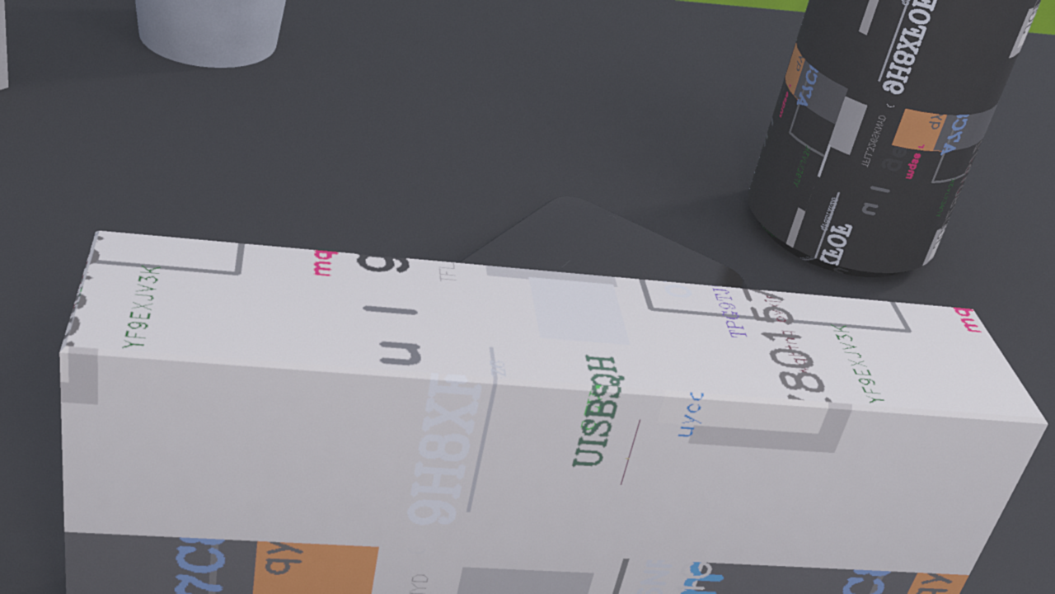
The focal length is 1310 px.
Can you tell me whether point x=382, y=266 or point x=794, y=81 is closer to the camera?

point x=382, y=266

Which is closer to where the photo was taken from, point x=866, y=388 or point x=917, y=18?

point x=866, y=388

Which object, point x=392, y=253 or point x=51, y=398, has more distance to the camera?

point x=392, y=253

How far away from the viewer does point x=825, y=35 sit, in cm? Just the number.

43.1

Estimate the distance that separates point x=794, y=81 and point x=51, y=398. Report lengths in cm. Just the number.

26.1

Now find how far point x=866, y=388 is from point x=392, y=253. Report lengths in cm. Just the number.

20.9

